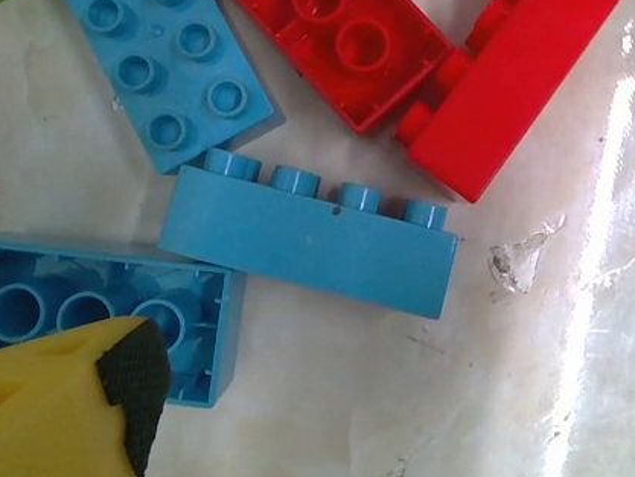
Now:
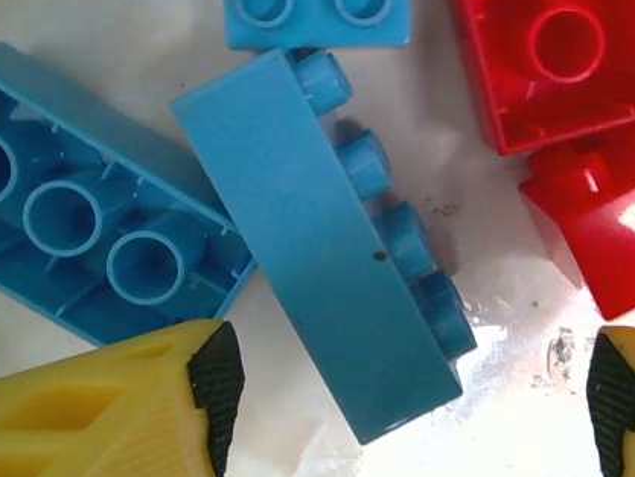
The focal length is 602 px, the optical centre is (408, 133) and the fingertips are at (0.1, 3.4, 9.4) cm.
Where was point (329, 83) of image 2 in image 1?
[240, 162]
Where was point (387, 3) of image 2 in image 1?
[244, 93]
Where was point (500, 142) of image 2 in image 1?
[352, 125]
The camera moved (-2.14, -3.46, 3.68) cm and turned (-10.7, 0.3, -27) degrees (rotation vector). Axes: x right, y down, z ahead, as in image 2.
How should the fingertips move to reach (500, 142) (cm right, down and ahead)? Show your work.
In image 1: (352, 125)
Lens distortion: small
Without the rotation = (352, 125) rotated by (10.7, -0.3, 27) degrees = (384, -11)
Parallax in y = -11 - 142 = -153 px
Pixels from centre = -11 - 133 = -144 px
Depth = (focal length * move down - pixels from centre * move ahead) / parallax = (602 * (-3.46) - (-144) * 3.68) / (-153) = (-2082.92 - (-529.92)) / (-153) = -1553 / (-153) = 10.2 cm
Right of the camera = (x - centre x) * depth / focal length = (500 - 408) * 10.2 / 602 = 1.6 cm
Down from the camera = (y - centre y) * depth / focal length = (142 - 133) * 10.2 / 602 = 0.2 cm
From the fingertips = (right, down, depth) - fingertips = (1.6, 0.2, 10.2) - (0.1, 3.4, 9.4) = (1.5, -3.2, 0.8) cm
If I closed now, would that point be between the fingertips? no
